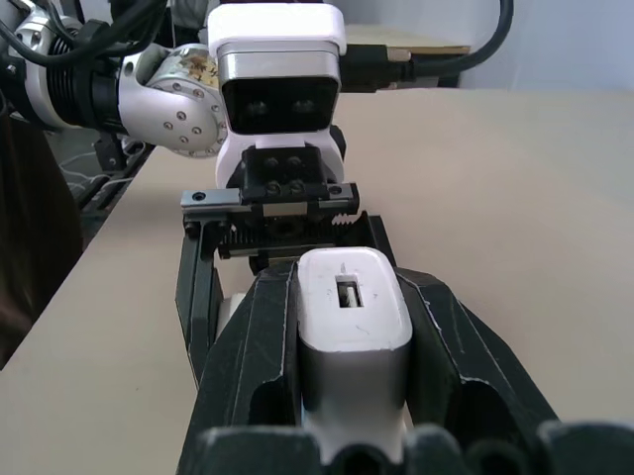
What's the depth to the spot at pixel (314, 128)?
1: 16.3 centimetres
2: 56.4 centimetres
3: 30.3 centimetres
1
How much distance separates the camera from the spot at pixel (283, 97)?
1: 13.9 centimetres
2: 29.3 centimetres
3: 3.1 centimetres
4: 6.6 centimetres
1
The spot at pixel (311, 163) vs the spot at pixel (67, 283), which is nearer the lens?
1: the spot at pixel (67, 283)
2: the spot at pixel (311, 163)
2
The spot at pixel (406, 326) and the spot at pixel (231, 147): which one is nearer to the camera?
1: the spot at pixel (406, 326)
2: the spot at pixel (231, 147)
1
How far would I have to move to get from the spot at pixel (406, 326) to the spot at pixel (67, 283) in a straight line?
1: 21.3 centimetres
2: 11.3 centimetres
1
Give the 3D distance separating the spot at pixel (231, 147) and the spot at pixel (314, 128).
1: 4.2 centimetres
2: 7.9 centimetres
3: 15.0 centimetres
1
